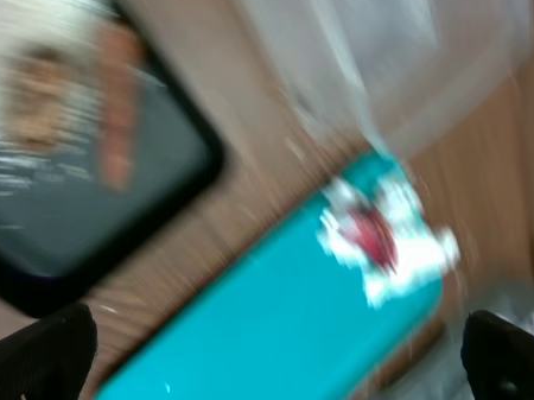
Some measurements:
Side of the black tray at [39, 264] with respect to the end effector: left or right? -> Left
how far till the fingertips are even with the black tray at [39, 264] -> 16.6 cm
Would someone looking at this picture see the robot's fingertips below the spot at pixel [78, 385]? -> No
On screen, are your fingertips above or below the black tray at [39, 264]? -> Below
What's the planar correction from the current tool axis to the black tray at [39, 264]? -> Left 18.4 cm and down 10.9 cm
